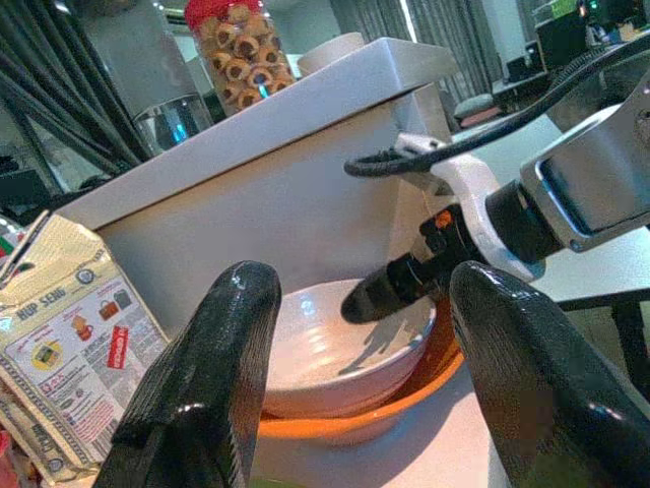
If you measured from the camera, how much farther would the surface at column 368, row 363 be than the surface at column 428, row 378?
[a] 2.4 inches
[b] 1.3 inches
a
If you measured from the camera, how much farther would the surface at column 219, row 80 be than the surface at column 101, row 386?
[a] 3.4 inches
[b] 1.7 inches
a
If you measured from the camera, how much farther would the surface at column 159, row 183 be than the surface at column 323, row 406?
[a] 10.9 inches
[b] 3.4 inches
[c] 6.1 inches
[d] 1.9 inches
c
